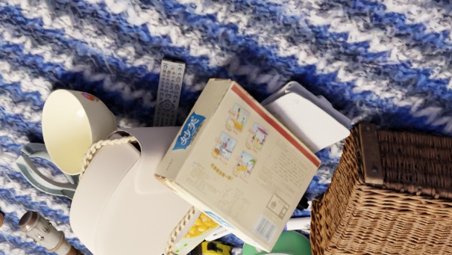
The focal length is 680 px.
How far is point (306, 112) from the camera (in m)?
0.919
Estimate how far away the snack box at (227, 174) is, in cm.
92.3
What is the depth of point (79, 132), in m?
0.927
